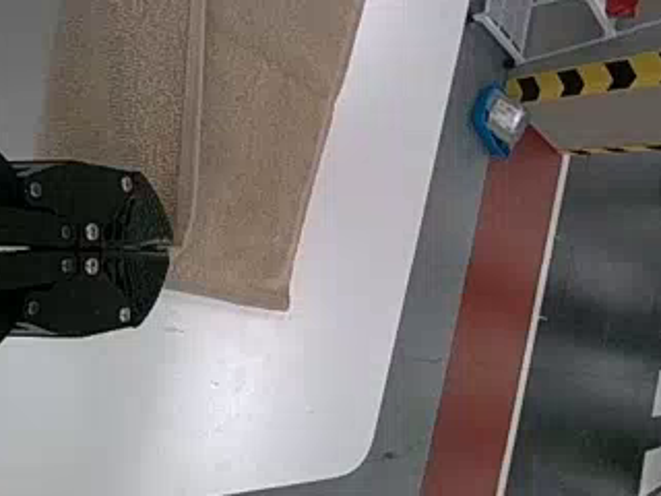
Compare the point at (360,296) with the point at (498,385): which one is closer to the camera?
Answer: The point at (360,296) is nearer the lens.
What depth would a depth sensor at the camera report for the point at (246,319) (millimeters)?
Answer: Approximately 376mm.
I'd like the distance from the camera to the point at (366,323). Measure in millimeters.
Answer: Close to 477mm.
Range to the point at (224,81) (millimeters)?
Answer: Estimated at 344mm.
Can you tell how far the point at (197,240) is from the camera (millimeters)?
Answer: 337mm or so.
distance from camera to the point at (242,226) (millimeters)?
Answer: I'd estimate 361mm.
